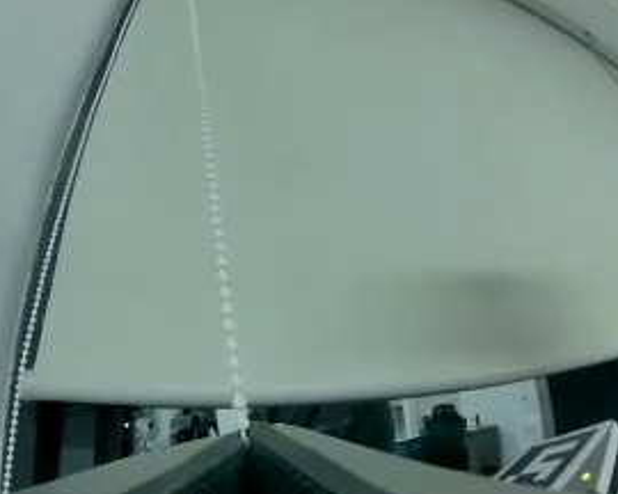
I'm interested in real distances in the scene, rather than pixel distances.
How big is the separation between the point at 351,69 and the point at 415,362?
370mm

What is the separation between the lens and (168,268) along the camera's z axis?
0.251m

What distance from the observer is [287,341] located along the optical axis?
254 millimetres

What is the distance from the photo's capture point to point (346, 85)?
1.378 feet

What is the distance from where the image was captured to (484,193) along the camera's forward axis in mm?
408

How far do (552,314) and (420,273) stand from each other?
0.188m

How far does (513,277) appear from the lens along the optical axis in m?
0.365

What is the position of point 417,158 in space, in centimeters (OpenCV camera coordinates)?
(12.6, -10.1, 39.4)

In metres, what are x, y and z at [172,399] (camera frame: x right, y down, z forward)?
(-0.091, 0.105, 0.209)

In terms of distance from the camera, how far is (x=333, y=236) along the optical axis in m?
0.310

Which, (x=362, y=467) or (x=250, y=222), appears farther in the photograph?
(x=250, y=222)

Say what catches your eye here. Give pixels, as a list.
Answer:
- bead chain [223, 268]

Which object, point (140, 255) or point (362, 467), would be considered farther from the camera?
point (140, 255)

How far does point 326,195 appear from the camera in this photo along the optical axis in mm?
327

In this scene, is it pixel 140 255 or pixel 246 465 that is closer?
pixel 246 465

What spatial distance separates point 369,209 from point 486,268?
0.466ft

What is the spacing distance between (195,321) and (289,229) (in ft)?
0.371

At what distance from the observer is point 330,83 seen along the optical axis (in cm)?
41.2
